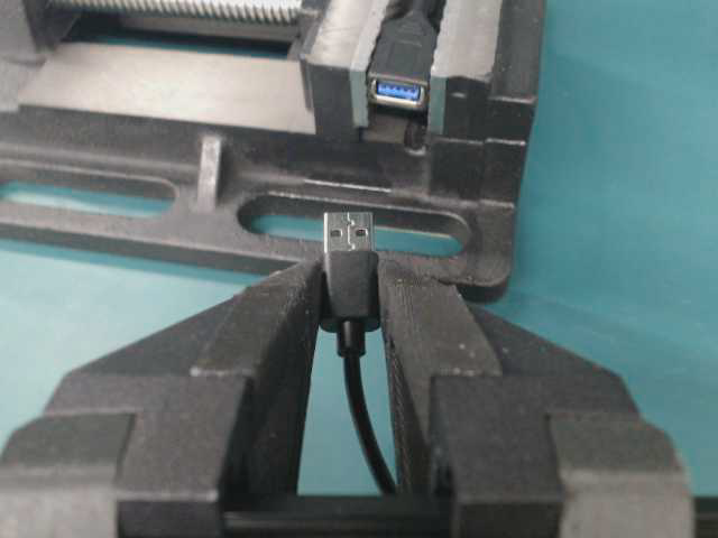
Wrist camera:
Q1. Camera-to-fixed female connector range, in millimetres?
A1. 229

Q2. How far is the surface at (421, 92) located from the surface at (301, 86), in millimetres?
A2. 62

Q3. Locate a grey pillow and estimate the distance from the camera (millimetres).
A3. Grey pillow not visible.

